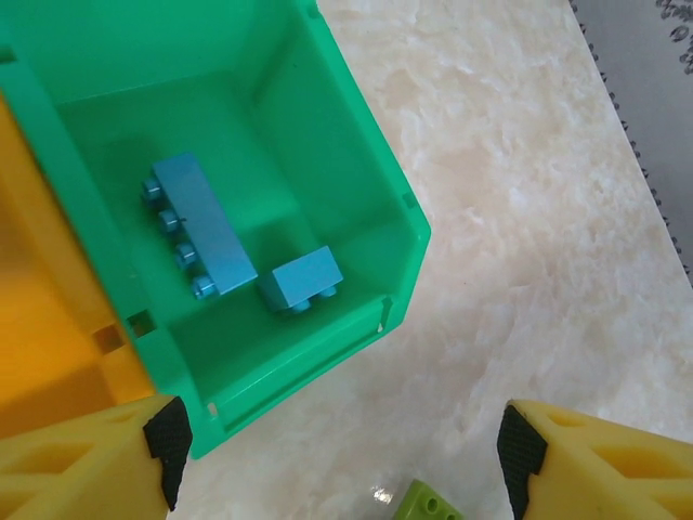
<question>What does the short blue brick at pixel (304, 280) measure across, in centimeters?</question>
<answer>about 1.9 centimeters</answer>
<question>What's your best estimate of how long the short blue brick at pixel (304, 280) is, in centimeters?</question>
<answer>about 3.8 centimeters</answer>
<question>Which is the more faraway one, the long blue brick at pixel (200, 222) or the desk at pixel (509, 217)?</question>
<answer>the desk</answer>
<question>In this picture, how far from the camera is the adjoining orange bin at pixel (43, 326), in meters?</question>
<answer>about 0.179 meters</answer>
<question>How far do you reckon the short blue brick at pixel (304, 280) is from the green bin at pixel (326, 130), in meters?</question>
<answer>about 0.070 meters</answer>
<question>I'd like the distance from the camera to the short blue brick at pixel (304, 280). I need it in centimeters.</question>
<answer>about 20.2 centimeters</answer>
